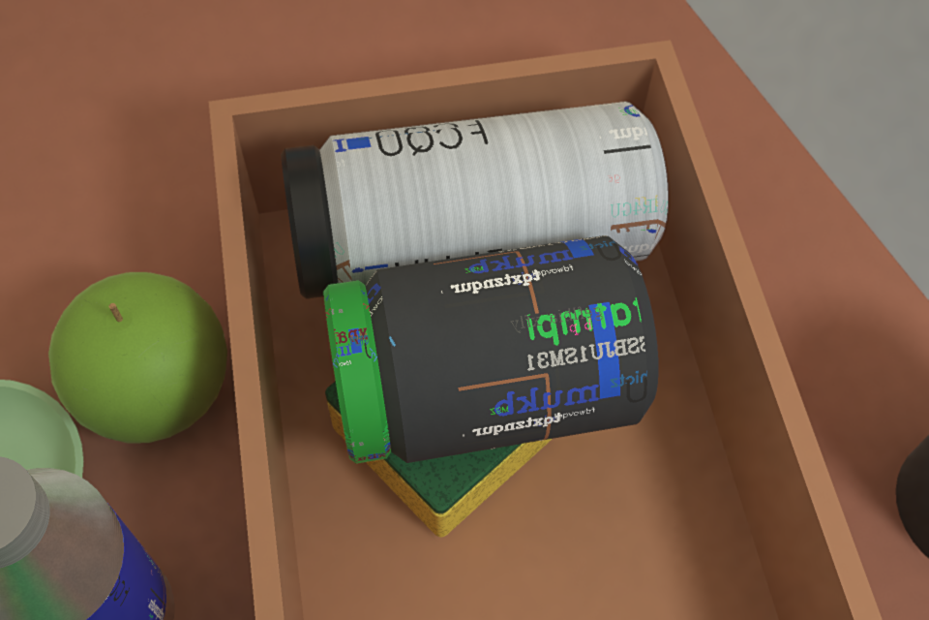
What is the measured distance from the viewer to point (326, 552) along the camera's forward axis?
44.0 cm

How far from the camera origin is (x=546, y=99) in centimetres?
48.5

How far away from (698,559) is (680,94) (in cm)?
19.2

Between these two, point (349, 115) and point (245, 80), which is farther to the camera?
point (245, 80)

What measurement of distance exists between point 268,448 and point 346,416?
3.9 cm

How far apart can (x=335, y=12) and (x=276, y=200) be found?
13.2 cm

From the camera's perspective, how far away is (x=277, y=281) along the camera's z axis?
0.502 m

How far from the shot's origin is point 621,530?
0.446 m

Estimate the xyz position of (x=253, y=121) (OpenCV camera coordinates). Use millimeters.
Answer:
(-89, -79, 463)

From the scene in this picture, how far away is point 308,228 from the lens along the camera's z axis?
40.4 centimetres

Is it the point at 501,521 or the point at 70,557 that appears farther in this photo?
the point at 501,521

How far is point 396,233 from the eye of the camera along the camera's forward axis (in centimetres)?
40.8

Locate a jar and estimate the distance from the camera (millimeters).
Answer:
[472, 191], 410 millimeters

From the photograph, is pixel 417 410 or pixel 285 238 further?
pixel 285 238

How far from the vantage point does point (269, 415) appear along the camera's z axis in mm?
416

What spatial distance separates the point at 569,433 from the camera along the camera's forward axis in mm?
397

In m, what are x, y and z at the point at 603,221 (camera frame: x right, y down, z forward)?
(0.053, -0.034, 0.420)

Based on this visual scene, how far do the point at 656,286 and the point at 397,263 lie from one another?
144 millimetres
